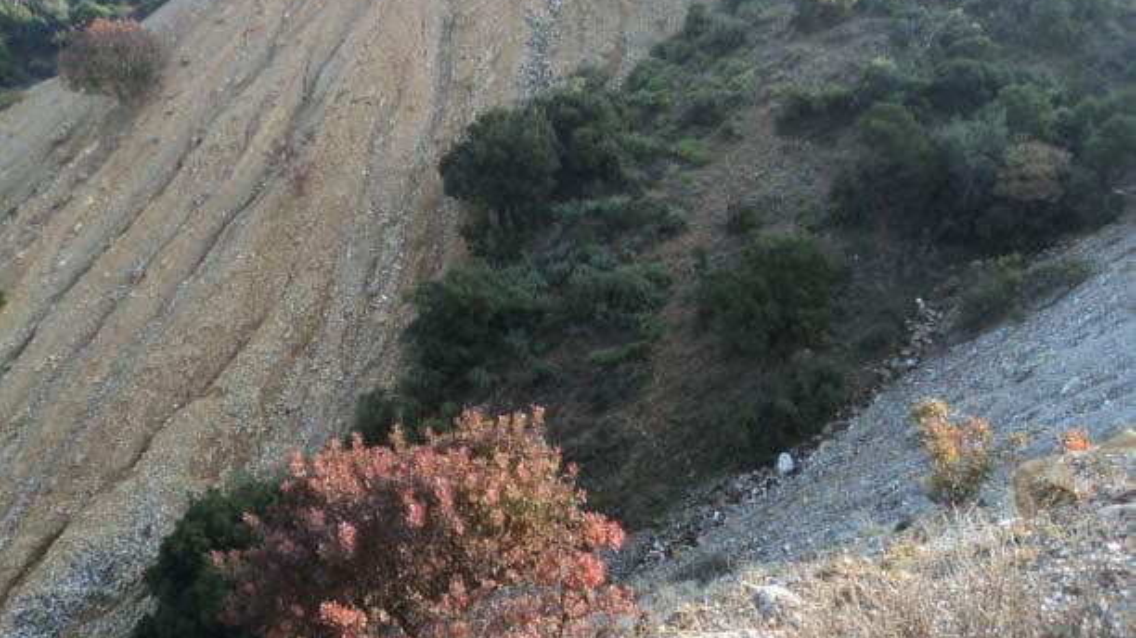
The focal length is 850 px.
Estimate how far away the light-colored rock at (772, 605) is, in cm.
630.7
